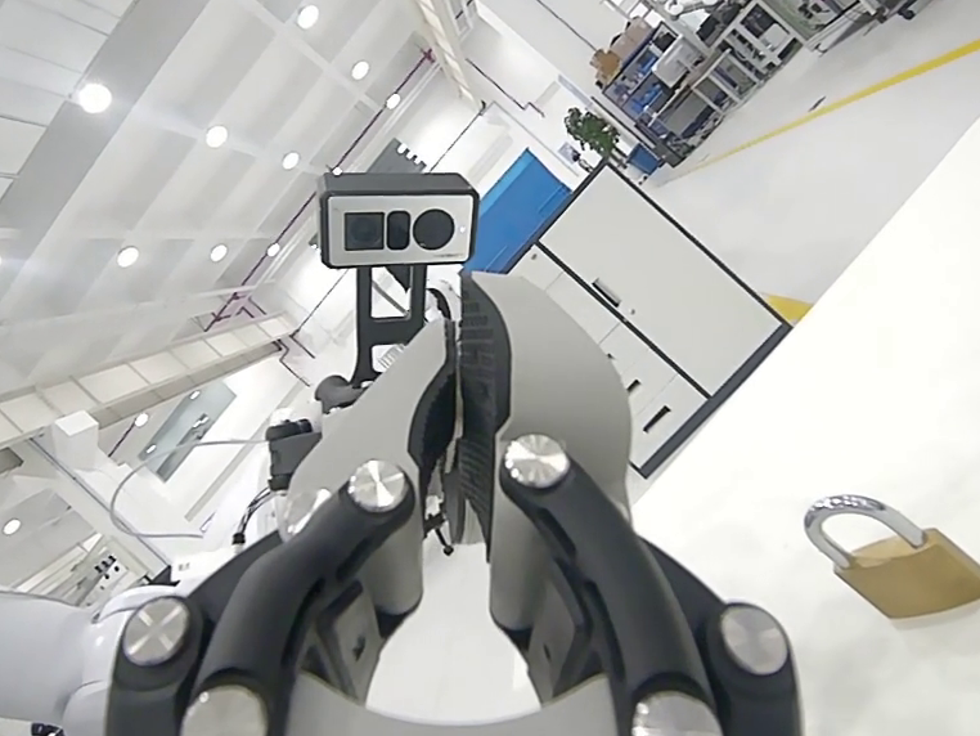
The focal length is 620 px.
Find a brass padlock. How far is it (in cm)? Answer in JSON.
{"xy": [906, 561], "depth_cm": 22.5}
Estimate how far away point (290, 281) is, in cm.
645.1
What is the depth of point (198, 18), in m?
4.058
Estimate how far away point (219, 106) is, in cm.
484.6
